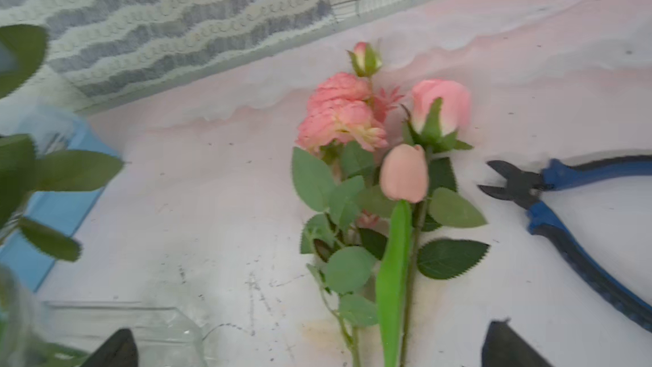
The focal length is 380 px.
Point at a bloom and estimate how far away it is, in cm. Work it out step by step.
Position in the image: (406, 181)
Edges: (381, 168), (428, 176)
Span in pixels = sqrt((428 - 381)^2 + (176 - 168)^2) = 48 px
Real span: about 3.5 cm
Depth = focal length * real span / span in pixels = 380 * 3.5 / 48 = 27.7 cm
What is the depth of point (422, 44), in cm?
42.6
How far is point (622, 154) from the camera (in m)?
0.296
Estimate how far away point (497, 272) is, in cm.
28.7
